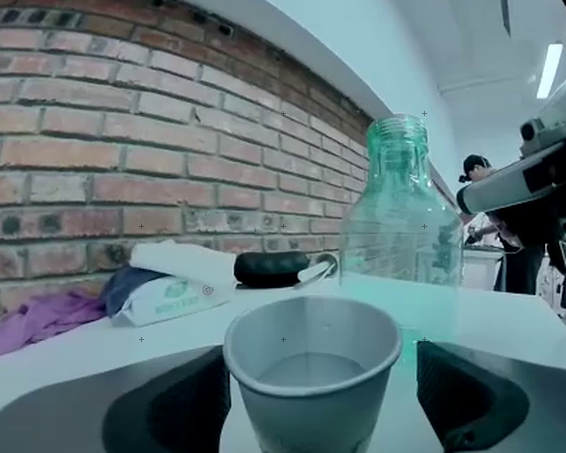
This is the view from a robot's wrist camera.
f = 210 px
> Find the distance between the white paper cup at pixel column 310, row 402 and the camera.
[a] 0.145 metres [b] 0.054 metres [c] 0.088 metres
b
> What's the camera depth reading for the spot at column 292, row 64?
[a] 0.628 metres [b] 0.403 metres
a
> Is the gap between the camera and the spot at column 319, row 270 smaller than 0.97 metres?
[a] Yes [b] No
a
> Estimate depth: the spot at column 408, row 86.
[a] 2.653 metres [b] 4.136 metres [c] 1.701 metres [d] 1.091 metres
d
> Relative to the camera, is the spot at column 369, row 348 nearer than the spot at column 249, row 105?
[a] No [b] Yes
b
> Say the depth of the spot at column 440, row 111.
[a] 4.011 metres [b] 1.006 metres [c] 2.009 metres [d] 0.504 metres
c
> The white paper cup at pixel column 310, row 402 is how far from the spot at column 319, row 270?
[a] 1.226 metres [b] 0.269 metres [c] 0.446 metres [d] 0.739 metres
c
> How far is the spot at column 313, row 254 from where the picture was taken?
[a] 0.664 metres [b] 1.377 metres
a
